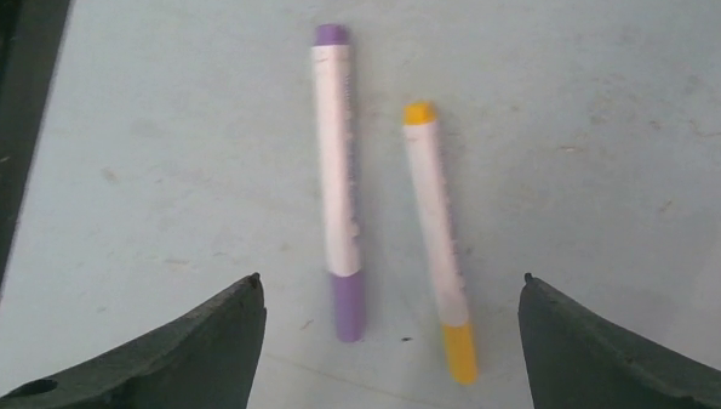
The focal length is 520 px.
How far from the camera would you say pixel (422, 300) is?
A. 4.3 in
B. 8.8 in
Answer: B
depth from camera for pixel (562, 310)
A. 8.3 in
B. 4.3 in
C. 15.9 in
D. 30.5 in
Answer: B
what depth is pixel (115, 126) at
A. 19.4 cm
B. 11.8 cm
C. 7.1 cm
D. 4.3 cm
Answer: A
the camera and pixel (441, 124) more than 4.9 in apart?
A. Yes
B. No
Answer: A
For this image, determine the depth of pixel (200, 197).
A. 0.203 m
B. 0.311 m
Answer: A
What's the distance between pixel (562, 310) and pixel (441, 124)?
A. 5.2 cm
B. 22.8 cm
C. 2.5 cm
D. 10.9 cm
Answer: D
